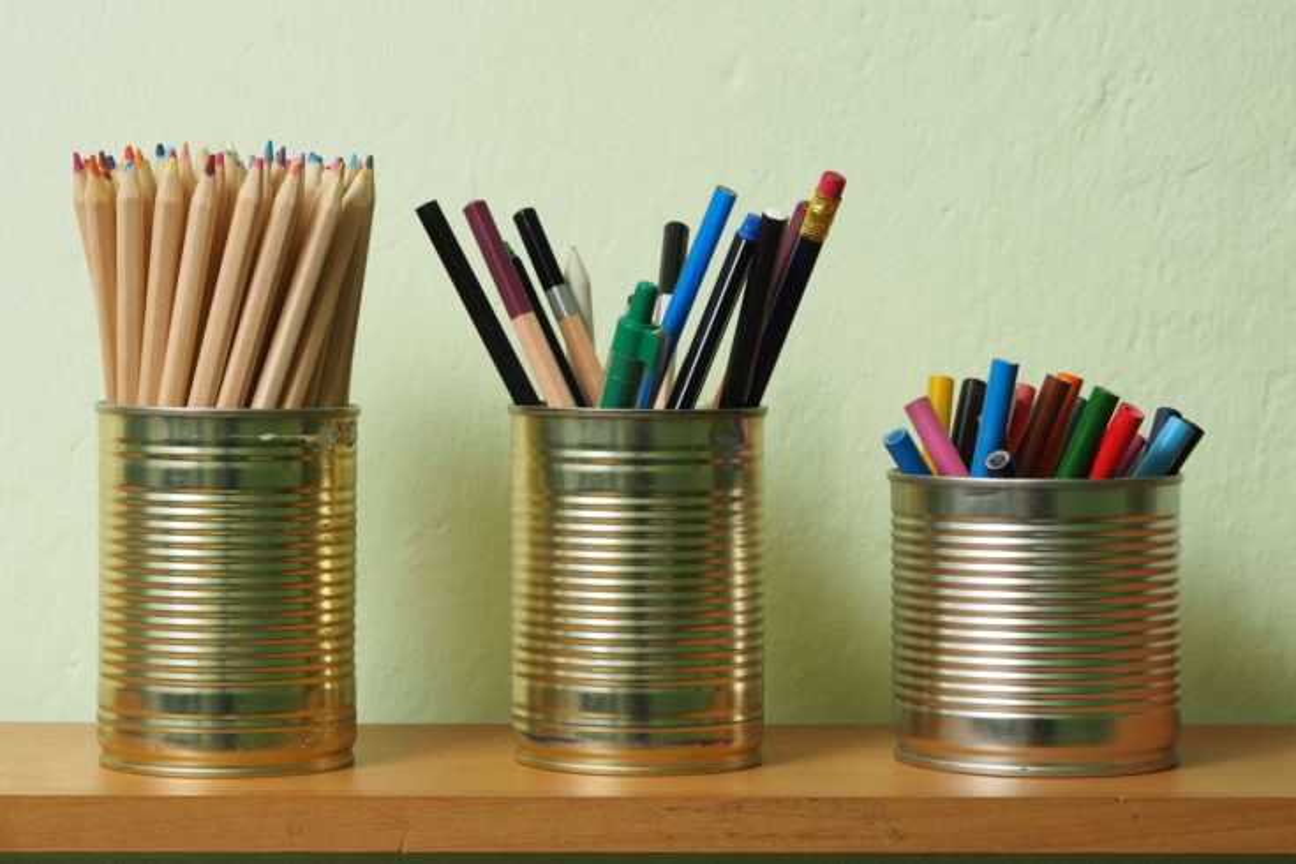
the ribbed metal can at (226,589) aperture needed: 75mm.
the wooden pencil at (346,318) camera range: 805mm.
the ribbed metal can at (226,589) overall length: 107mm.
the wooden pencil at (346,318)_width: 8mm.
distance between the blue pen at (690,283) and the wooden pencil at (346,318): 105mm.
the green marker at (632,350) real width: 15mm.
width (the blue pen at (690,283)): 7mm.
